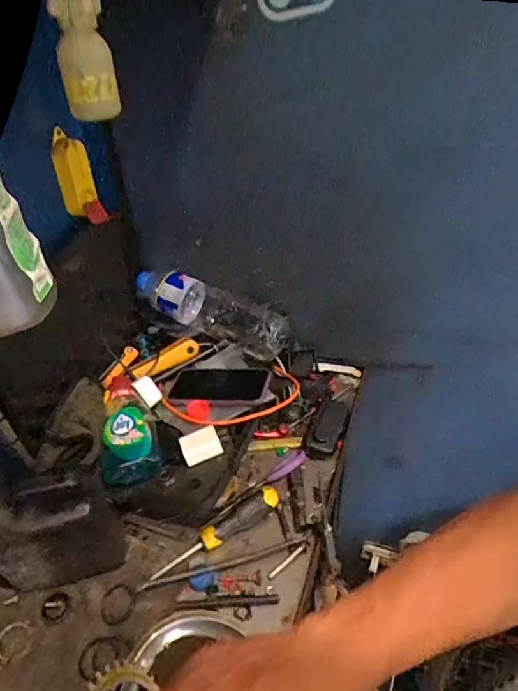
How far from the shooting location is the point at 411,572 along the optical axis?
36.5cm

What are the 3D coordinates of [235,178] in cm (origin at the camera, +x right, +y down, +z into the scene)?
(-3.1, -22.3, 65.2)

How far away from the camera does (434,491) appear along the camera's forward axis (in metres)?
1.029

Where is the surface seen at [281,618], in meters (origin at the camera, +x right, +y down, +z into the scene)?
(0.024, 0.303, 0.541)

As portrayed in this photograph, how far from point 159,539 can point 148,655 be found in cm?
14.1

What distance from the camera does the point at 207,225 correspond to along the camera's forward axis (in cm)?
77.0

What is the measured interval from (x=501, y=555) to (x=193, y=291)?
23.56 inches

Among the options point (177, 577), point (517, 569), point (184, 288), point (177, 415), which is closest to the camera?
point (517, 569)

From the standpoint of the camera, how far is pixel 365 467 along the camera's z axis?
1046 mm

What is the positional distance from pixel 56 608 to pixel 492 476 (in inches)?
31.38

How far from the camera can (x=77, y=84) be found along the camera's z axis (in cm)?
37.5

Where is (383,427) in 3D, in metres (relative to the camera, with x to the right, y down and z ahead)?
(0.247, 0.162, 0.965)

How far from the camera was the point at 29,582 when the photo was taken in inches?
21.94

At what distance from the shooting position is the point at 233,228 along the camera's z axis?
0.742 metres

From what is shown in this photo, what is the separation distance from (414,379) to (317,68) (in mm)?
584

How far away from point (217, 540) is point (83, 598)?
16.6 cm

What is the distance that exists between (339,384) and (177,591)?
0.425 meters

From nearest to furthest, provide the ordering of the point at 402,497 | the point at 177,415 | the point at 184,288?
the point at 177,415
the point at 184,288
the point at 402,497

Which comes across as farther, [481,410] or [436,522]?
[436,522]

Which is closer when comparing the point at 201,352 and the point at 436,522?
the point at 201,352

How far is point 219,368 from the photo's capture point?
2.561 ft

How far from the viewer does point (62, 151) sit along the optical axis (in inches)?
25.79

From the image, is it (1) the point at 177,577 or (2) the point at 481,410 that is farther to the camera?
(2) the point at 481,410
